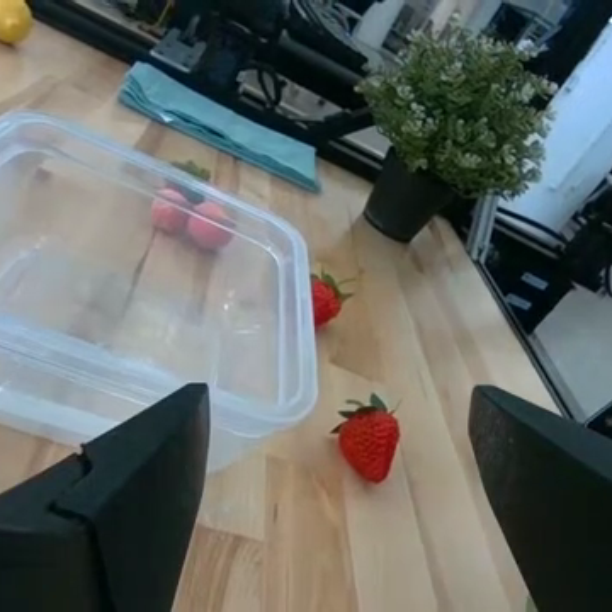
Query: What's the approach-axis offset to the strawberry at column 368, row 434 from the fingertips, in centimeters? Just the number.
Result: 15.7
Query: What's the horizontal offset of the strawberry at column 368, row 434 from the tool tip in this view, in centimeters?
Result: 3.0 to the right
Query: How much do I need to move up or down, in my own frame, to center the gripper on the strawberry at column 368, row 434, in centimeters?
Result: 10.6 down
